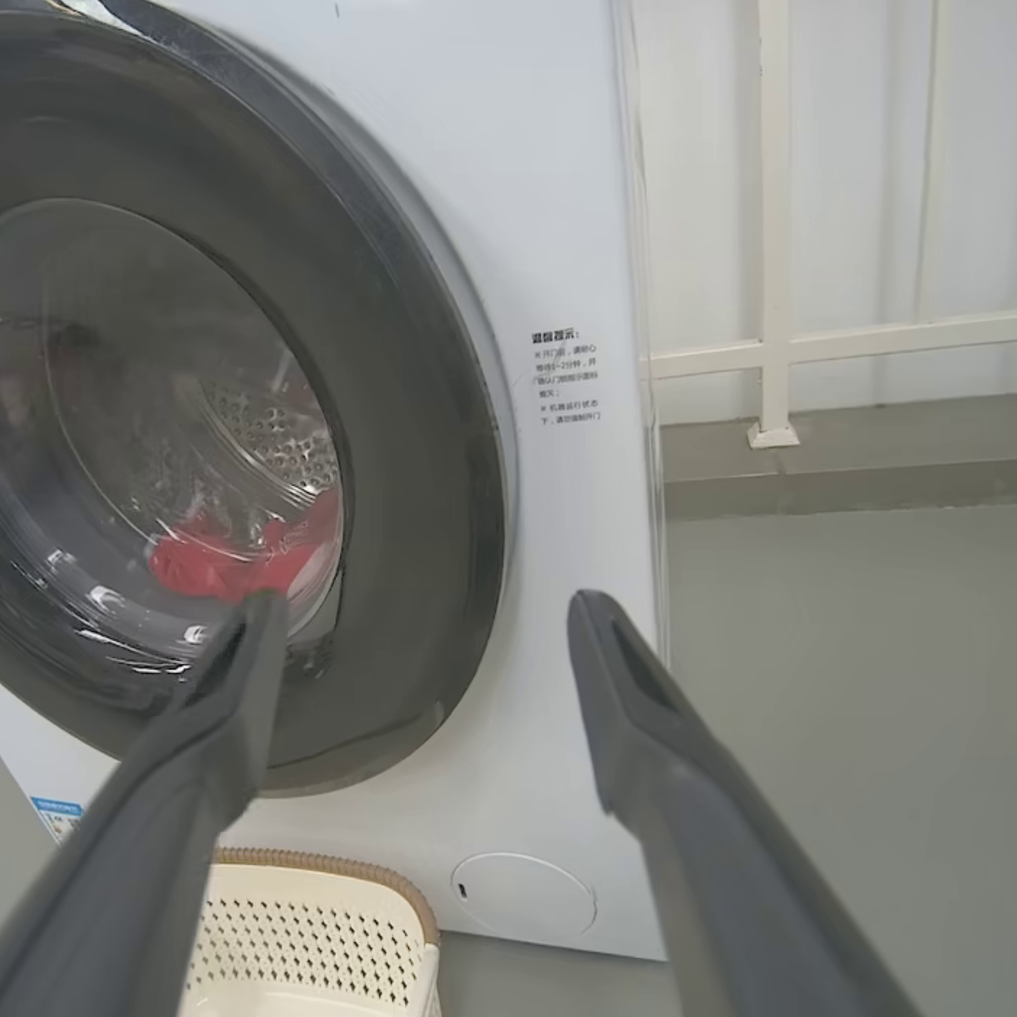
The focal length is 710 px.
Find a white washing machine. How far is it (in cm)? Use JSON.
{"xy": [235, 327], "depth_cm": 39.8}
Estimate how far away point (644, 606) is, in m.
0.350
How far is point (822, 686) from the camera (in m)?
0.666
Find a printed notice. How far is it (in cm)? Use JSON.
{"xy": [569, 389], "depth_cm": 31.3}
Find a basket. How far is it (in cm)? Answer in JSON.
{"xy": [318, 928], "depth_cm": 50.9}
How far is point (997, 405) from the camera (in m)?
0.918
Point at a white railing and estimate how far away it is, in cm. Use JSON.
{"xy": [781, 349], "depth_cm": 88.6}
